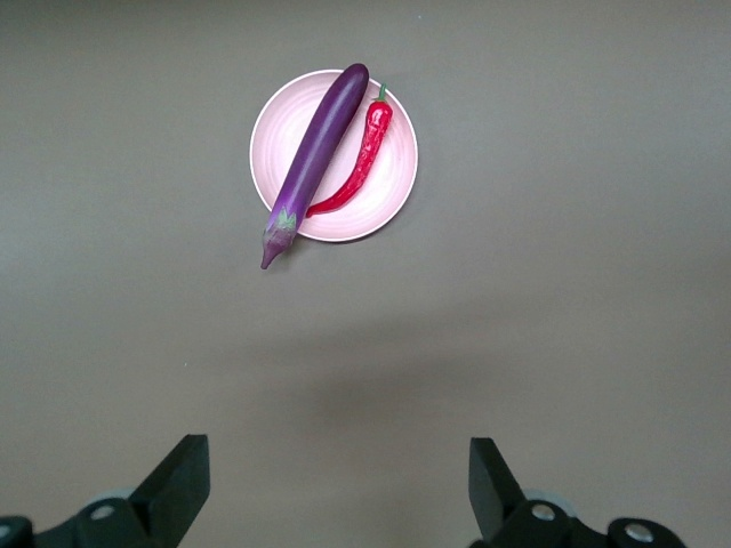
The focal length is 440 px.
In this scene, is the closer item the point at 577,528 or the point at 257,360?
the point at 577,528

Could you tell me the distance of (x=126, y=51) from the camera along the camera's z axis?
0.531 meters

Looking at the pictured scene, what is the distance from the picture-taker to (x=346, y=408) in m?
0.574

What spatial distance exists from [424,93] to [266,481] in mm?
537

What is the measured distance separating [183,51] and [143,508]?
1.838 ft

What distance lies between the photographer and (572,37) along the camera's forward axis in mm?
523

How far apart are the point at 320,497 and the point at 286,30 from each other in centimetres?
59.4

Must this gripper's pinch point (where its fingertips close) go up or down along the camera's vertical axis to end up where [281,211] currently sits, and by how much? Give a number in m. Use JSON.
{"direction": "up", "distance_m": 0.136}

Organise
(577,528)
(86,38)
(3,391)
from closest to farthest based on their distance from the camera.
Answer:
(577,528)
(86,38)
(3,391)

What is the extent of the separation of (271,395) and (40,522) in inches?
14.35

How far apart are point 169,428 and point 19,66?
0.485 metres

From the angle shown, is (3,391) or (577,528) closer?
(577,528)

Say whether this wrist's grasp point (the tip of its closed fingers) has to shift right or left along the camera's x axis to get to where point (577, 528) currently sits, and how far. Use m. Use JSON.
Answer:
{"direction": "right", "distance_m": 0.059}

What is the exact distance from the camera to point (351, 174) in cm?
52.9

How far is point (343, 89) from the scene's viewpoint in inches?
18.95

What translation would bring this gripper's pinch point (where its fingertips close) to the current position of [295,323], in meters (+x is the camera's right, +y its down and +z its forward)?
(-0.084, -0.005, 0.400)

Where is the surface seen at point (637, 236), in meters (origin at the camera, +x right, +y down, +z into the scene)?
(0.335, -0.053, 0.548)

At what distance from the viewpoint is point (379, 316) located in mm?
562

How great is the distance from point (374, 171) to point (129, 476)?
51.5 centimetres

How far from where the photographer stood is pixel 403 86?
1.748 ft

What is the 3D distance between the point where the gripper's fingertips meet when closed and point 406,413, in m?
0.429

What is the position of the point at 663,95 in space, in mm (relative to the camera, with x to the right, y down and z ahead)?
(355, -222, 529)

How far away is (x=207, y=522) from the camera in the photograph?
59.4 cm

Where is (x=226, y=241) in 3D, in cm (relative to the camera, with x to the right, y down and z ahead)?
(-17.8, -4.7, 55.4)

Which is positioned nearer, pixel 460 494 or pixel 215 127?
pixel 215 127

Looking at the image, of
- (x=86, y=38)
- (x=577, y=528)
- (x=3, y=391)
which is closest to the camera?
(x=577, y=528)

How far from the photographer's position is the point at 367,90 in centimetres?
51.6
